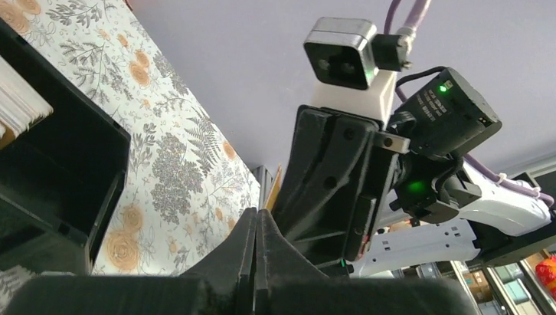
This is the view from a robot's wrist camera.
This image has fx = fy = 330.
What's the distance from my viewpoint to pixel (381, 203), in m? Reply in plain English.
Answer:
In this image, the depth of pixel (381, 203) is roughly 0.233 metres.
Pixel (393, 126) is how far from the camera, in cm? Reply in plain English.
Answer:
The camera is separated from pixel (393, 126) by 28.0 centimetres.
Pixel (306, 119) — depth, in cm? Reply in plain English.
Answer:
The camera is separated from pixel (306, 119) by 23.0 centimetres.
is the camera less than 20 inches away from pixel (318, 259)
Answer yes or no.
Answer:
Yes
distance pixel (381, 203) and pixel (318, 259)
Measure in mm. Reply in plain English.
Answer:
Pixel (381, 203) and pixel (318, 259) sit about 59 millimetres from each other.
